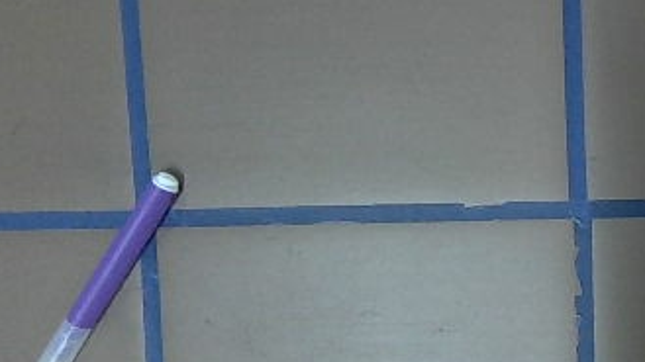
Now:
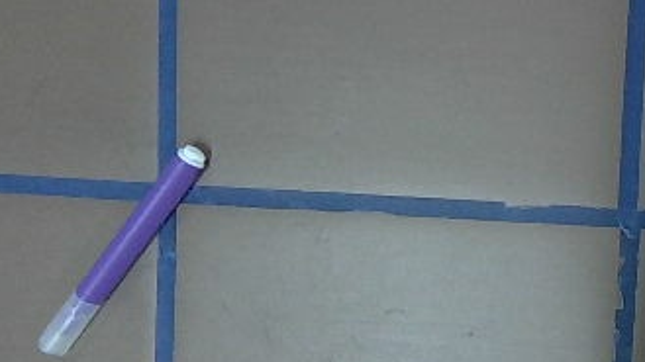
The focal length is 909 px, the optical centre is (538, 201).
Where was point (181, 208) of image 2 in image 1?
[160, 232]
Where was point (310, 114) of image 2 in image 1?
[274, 135]
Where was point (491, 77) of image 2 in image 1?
[440, 87]
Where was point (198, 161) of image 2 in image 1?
[172, 186]
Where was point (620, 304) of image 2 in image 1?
[579, 290]
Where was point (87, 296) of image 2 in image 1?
[78, 321]
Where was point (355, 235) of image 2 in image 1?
[326, 245]
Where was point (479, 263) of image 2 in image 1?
[443, 262]
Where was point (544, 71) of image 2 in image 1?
[489, 78]
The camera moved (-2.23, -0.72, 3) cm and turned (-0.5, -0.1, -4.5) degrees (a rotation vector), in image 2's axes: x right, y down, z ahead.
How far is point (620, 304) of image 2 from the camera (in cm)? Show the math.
Match in image 1: (579, 290)
Lens distortion: small
With the camera's turn undone = (579, 290) rotated by (0.5, 0.1, 4.5) degrees = (574, 285)
Disparity in x = 574 − 620 = -46 px
Pixels from centre = 574 − 538 = 36 px
Depth = (focal length × move right − pixels from centre × move ahead) / disparity = (909 × (-2.23) − 36 × 3) / (-46) = (-2027.07 − 108) / (-46) = -2135.07 / (-46) = 46.4 cm
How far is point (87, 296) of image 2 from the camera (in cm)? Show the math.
Match in image 1: (78, 321)
Lens distortion: small
With the camera's turn undone = (78, 321) rotated by (0.5, 0.1, 4.5) degrees = (73, 277)
Disparity in y = 277 − 296 = -19 px
Pixels from centre = 277 − 201 = 76 px
Depth = (focal length × move down − pixels from centre × move ahead) / disparity = (909 × (-0.72) − 76 × 3) / (-19) = (-654.48 − 228) / (-19) = -882.48 / (-19) = 46.4 cm
